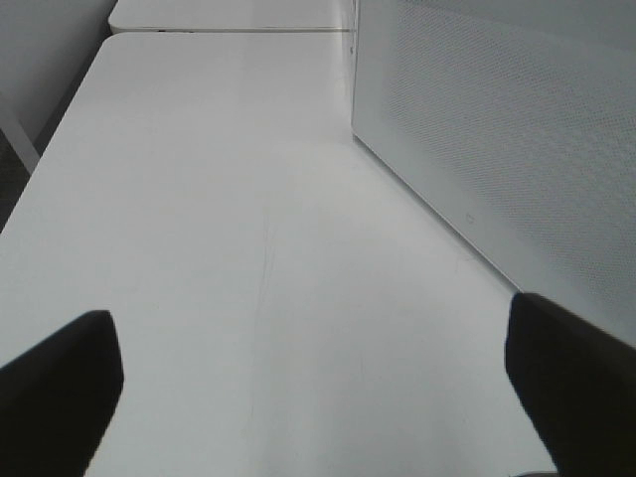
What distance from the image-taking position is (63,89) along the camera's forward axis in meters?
0.664

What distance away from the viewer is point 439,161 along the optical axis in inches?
16.88

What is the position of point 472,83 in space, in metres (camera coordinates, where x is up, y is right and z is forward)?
(0.097, 0.113, 0.358)

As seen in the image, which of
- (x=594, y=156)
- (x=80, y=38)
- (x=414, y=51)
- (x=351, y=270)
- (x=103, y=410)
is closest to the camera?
(x=103, y=410)

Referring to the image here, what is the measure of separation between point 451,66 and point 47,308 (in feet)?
1.254

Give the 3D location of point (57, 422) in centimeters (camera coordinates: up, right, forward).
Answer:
(-3.9, -4.9, 9.4)

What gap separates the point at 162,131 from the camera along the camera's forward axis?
566mm

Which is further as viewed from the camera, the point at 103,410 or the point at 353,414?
the point at 353,414

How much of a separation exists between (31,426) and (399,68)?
0.396 meters

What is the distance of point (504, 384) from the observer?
367mm

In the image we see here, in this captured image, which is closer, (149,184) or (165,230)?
(165,230)

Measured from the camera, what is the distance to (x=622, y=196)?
28.8 centimetres

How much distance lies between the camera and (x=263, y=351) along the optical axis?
1.273ft

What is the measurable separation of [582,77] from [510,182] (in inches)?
3.90

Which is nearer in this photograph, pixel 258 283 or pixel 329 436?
pixel 329 436

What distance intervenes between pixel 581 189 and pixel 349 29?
0.467 meters

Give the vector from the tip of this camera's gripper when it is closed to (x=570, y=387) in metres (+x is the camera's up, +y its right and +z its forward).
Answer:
(-0.001, 0.050, -0.025)

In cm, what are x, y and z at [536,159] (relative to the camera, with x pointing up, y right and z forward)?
(3.9, 14.9, 33.5)

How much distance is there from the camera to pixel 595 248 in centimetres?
32.0

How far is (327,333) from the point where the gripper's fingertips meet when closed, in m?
0.282

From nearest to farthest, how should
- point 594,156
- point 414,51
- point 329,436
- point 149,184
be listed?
1. point 594,156
2. point 329,436
3. point 414,51
4. point 149,184

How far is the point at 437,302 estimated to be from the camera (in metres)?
0.412

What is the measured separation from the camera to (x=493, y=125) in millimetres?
356

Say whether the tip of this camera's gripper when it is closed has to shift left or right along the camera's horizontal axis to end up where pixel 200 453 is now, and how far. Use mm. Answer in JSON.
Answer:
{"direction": "left", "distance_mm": 80}

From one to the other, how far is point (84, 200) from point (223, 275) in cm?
17.8

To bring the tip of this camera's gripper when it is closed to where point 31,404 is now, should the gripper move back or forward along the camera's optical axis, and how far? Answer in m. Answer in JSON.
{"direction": "back", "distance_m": 0.035}

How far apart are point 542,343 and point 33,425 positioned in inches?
3.92
